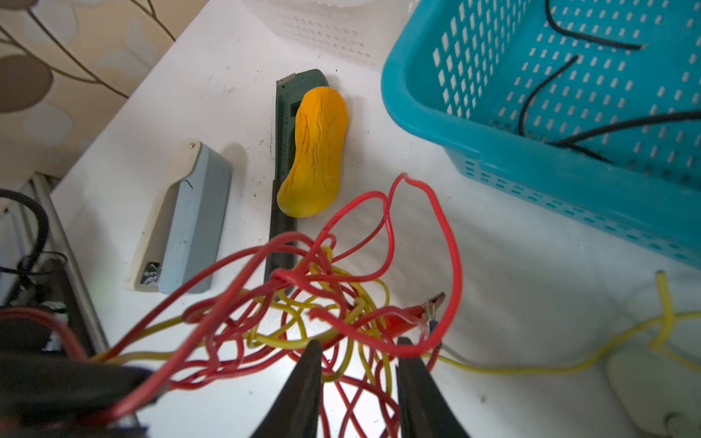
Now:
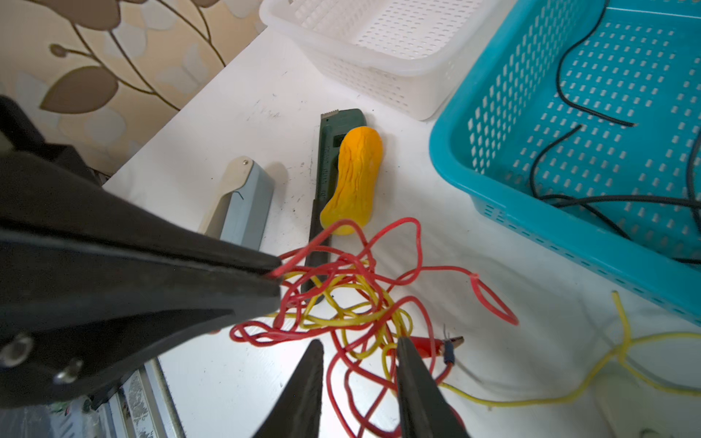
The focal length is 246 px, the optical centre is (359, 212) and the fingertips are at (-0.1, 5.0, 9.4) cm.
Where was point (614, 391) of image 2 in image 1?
[629, 367]
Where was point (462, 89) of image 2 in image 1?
[421, 7]
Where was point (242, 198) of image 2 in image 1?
[191, 187]
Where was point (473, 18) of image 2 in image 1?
out of view
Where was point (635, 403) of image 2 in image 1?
[659, 383]
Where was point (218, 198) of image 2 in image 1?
[164, 190]
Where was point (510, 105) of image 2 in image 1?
[489, 36]
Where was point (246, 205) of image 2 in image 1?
[196, 195]
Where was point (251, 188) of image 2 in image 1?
[200, 174]
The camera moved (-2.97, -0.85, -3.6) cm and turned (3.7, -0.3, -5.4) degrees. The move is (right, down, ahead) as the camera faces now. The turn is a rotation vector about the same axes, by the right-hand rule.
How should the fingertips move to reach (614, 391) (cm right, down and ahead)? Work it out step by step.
In image 1: (629, 367)
Lens distortion: small, but non-square pixels can throw off triangulation
Estimated depth ~ 16.5 cm
Right of the camera ~ 17.1 cm
Down from the camera ~ 11.3 cm
From the fingertips = (right, down, depth) - fingertips = (17.1, 11.3, 16.5) - (-0.1, 5.0, 9.4) = (17.2, 6.3, 7.1) cm
Between the fingers? no
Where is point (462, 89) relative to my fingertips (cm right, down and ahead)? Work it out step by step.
In image 1: (421, 7)
Lens distortion: small
Corrected for the turn = (421, 7) rotated by (-3.7, 0.3, 5.4) degrees = (437, 39)
Parallax in y = 39 - 89 = -50 px
Pixels from centre = 39 - 212 = -173 px
Depth = (focal length * move down - pixels from centre * move ahead) / parallax = (246 * (-0.85) - (-173) * (-3.6)) / (-50) = (-209.1 - 622.8) / (-50) = -831.9 / (-50) = 16.6 cm
Right of the camera ~ 6.9 cm
Down from the camera ~ -7.8 cm
From the fingertips = (right, down, depth) - fingertips = (6.9, -7.8, 16.6) - (-0.1, 5.0, 9.4) = (7.0, -12.8, 7.2) cm
Between the fingers? no
